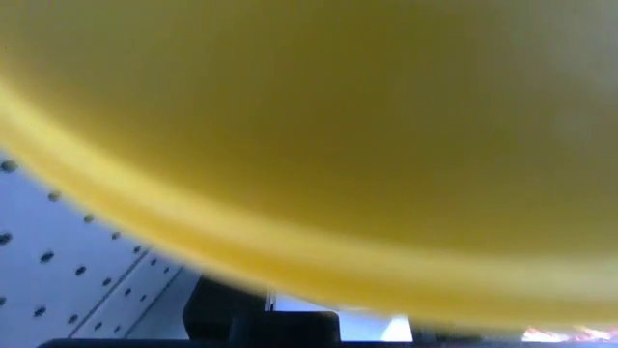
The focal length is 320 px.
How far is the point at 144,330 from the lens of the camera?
0.223 meters

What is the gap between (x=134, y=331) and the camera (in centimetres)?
21.7

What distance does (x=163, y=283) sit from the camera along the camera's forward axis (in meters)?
0.225
